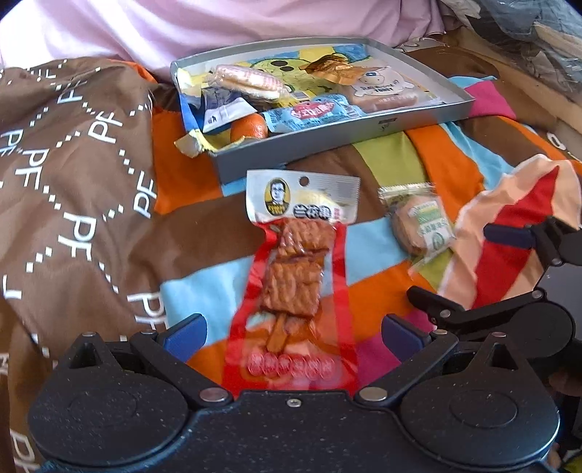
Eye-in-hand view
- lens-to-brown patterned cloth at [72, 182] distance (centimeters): 13
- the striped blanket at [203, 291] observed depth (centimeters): 17
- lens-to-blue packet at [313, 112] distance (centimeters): 22
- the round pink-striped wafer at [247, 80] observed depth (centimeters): 21
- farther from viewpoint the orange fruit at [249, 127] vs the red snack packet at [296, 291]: orange fruit
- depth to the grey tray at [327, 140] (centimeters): 22
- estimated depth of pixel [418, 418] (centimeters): 5
